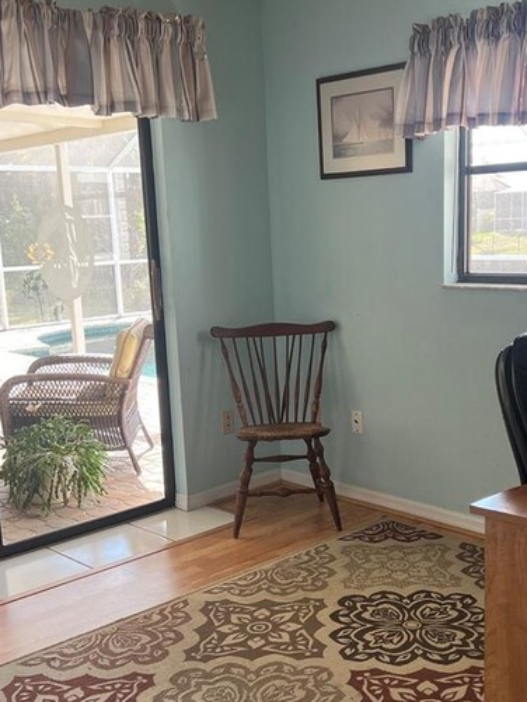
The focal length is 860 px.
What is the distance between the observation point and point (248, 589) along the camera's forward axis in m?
3.28

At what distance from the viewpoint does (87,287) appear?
396 centimetres

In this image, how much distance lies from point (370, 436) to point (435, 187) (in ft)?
4.07

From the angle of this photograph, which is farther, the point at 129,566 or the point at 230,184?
the point at 230,184

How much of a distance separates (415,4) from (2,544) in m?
2.91

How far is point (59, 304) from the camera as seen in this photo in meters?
3.89

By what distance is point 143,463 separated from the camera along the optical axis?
441cm

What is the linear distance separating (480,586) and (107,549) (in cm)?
163

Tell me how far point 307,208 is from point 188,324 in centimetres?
83

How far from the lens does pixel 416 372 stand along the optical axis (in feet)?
12.8

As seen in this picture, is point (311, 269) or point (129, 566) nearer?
point (129, 566)

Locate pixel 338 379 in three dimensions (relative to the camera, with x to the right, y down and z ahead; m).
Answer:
(0.38, 0.14, 4.27)

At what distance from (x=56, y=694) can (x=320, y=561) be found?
1253 millimetres

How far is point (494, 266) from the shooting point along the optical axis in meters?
3.62

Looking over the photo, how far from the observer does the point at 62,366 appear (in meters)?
3.98

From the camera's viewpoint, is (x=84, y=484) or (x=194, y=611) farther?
(x=84, y=484)

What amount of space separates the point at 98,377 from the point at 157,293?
49cm

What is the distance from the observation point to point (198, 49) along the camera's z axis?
3.94 m

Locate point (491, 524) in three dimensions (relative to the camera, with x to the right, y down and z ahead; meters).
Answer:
(0.48, 0.37, 1.77)

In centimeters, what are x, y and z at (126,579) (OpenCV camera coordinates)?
(-55, 92, 345)

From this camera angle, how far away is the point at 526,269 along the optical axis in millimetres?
3482
